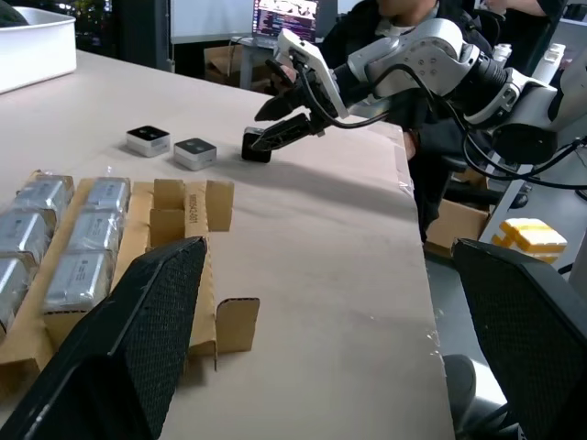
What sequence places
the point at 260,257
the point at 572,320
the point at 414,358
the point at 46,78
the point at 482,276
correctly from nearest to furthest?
1. the point at 572,320
2. the point at 482,276
3. the point at 414,358
4. the point at 260,257
5. the point at 46,78

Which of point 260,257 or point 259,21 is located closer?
point 260,257

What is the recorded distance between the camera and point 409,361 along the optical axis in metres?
0.256

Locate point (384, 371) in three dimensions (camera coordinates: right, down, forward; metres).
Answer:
(0.061, 0.101, 0.245)

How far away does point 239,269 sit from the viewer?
0.993ft

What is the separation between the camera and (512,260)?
0.259 ft

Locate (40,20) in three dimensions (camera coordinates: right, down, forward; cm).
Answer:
(-44.1, -35.3, 62.3)

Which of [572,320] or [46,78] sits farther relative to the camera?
[46,78]

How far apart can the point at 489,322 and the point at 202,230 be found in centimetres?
22.2

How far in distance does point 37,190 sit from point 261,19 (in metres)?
1.600

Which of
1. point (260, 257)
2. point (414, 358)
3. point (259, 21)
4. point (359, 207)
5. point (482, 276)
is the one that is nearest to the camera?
point (482, 276)

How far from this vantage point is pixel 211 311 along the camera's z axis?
21.0 cm

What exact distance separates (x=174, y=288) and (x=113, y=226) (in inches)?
7.56

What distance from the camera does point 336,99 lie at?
0.404 m

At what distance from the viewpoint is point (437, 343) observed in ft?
0.900

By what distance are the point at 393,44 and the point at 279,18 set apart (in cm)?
143.6

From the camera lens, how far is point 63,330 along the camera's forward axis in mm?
190

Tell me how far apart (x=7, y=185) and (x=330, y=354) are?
338 millimetres

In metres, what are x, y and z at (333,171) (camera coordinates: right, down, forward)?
(0.053, -0.069, 0.494)

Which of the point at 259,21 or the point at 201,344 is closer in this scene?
the point at 201,344

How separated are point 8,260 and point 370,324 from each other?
0.784ft

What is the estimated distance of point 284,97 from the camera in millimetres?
423

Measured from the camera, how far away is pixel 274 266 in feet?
1.028
